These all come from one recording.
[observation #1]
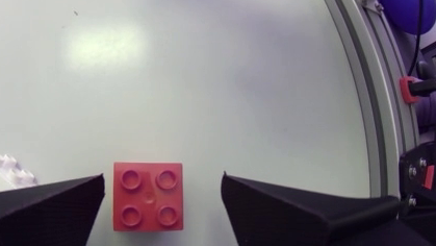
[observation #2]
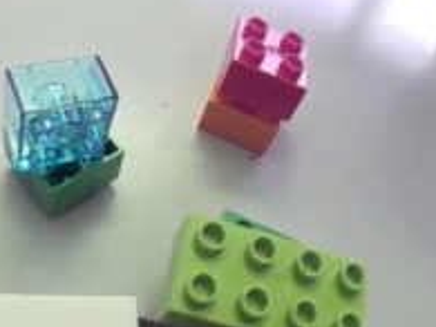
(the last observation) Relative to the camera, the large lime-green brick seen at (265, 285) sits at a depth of 0.142m.
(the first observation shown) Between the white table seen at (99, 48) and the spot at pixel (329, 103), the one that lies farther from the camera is the spot at pixel (329, 103).
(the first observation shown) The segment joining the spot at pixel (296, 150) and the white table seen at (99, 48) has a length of 0.163m.
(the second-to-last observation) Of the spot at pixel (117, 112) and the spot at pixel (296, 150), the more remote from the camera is the spot at pixel (296, 150).
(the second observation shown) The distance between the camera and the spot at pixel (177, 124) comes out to 0.217m.
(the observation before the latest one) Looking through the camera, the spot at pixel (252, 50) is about 0.181m away.
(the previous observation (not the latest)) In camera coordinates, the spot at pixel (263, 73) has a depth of 0.180m.
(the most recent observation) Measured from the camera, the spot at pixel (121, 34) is 0.237m away.
